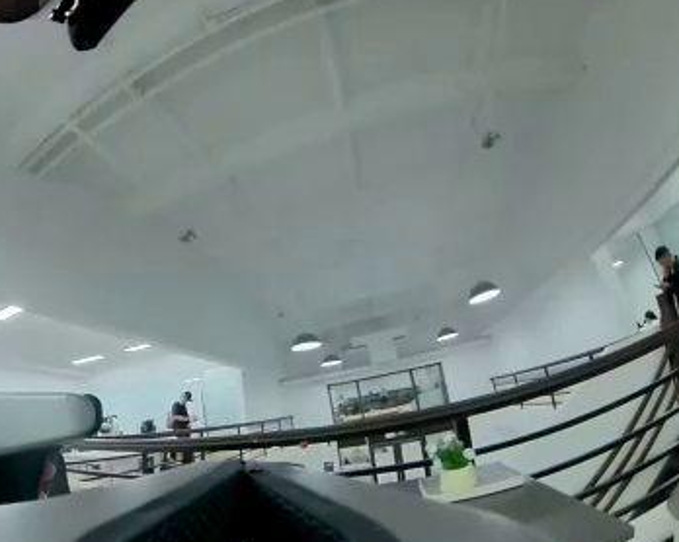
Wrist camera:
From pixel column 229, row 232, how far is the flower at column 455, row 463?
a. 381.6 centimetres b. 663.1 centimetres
a
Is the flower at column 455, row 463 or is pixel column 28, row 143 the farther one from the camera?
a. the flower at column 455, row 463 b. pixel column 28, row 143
b
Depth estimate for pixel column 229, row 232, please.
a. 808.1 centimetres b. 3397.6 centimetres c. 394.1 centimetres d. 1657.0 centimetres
c
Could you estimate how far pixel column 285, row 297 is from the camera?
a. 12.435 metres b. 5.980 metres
b
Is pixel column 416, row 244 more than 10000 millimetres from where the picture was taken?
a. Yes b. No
b
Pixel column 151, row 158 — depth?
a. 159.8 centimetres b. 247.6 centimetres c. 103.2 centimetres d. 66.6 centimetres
b
